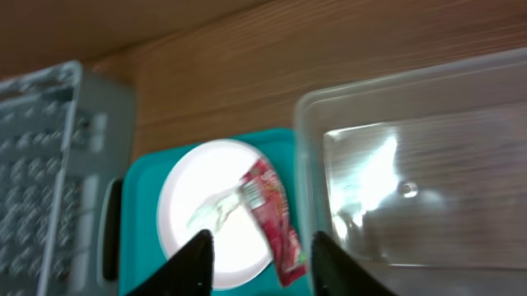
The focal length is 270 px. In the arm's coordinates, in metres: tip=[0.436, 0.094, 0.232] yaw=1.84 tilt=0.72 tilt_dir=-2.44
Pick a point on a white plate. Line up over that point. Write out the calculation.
White plate: at (209, 169)
Spot straight below the gripper: (331, 217)
Error right in the picture ≈ -0.162 m
Error up in the picture ≈ 0.061 m
Picture right, in the arm's axes = (cos(yaw), sin(yaw)) = (cos(1.84), sin(1.84)) = (-0.266, 0.964)
Picture up, in the arm's axes = (-sin(yaw), cos(yaw)) = (-0.964, -0.266)
Move = error right · picture right + error up · picture up = -0.162 · (-0.266, 0.964) + 0.061 · (-0.964, -0.266) = (-0.016, -0.172) m
New position = tip + move = (0.436, 0.094) + (-0.016, -0.172) = (0.420, -0.078) m
Distance to move = √((-0.016)² + (-0.172)²) = 0.173 m
Lined up before moving (within 0.02 m)? 0.173 ≥ 0.02, so no
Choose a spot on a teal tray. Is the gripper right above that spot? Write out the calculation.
Teal tray: at (143, 259)
Spot straight below the gripper: (331, 217)
Error right in the picture ≈ -0.273 m
Error up in the picture ≈ -0.067 m
Picture right, in the arm's axes = (cos(yaw), sin(yaw)) = (cos(1.84), sin(1.84)) = (-0.266, 0.964)
Picture up, in the arm's axes = (-sin(yaw), cos(yaw)) = (-0.964, -0.266)
Move = error right · picture right + error up · picture up = -0.273 · (-0.266, 0.964) + (-0.067) · (-0.964, -0.266) = (0.137, -0.245) m
New position = tip + move = (0.436, 0.094) + (0.137, -0.245) = (0.573, -0.151) m
Distance to move = √(0.137² + (-0.245)²) = 0.281 m
Lined up (within 0.02 m)? 0.281 ≥ 0.02, so no
